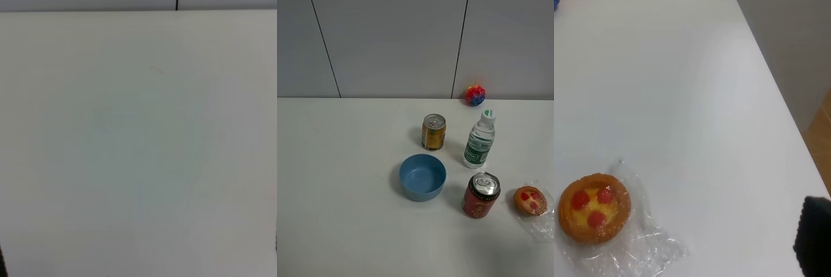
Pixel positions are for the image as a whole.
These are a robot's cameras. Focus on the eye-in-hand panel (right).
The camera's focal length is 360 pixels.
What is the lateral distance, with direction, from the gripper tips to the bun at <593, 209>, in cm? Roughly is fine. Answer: left: 5 cm
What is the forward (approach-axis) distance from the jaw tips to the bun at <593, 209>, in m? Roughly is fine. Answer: 0.22 m
